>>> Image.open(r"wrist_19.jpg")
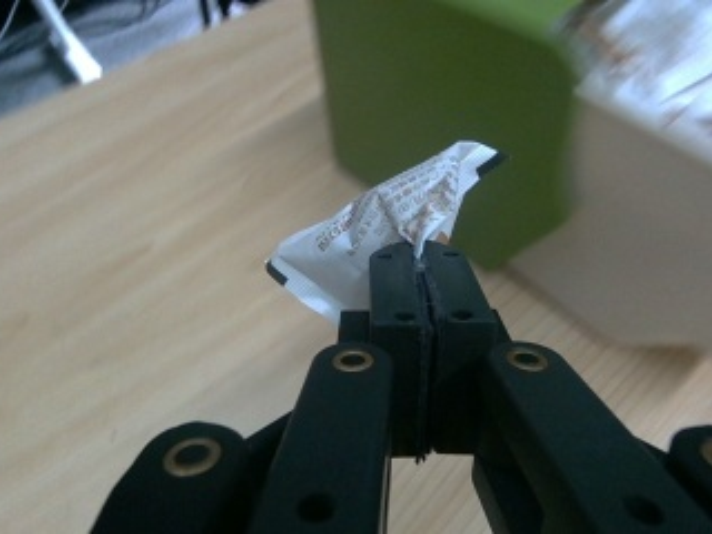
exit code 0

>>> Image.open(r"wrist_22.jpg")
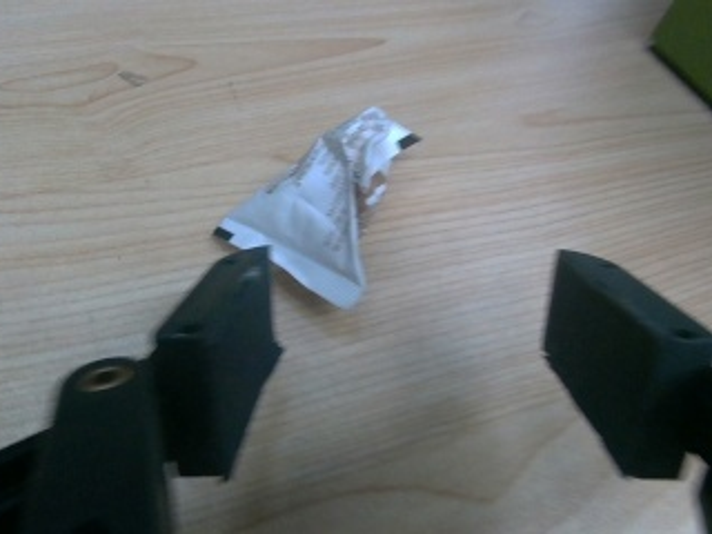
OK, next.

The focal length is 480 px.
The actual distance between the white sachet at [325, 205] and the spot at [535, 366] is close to 2.7 inches.
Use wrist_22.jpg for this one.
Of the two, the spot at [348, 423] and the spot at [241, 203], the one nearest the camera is the spot at [348, 423].
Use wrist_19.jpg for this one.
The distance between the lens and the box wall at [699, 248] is 5.9 inches.
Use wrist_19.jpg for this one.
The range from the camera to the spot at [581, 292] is 8.2 inches.
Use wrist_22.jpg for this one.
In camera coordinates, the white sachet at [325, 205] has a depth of 4.7 inches.
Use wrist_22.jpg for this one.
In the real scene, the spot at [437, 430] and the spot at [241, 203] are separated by 3.3 inches, point to point.
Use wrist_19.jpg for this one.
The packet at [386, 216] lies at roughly 4.8 inches from the camera.
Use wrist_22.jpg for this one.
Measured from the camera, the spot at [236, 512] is 4.0 inches away.
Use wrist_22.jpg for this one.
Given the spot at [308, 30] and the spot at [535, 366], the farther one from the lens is the spot at [308, 30].
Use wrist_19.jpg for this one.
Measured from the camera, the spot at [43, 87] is 60.3 inches away.
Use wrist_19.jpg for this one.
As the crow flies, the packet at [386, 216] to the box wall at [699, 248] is 4.1 inches.
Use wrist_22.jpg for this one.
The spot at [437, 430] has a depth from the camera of 4.5 inches.
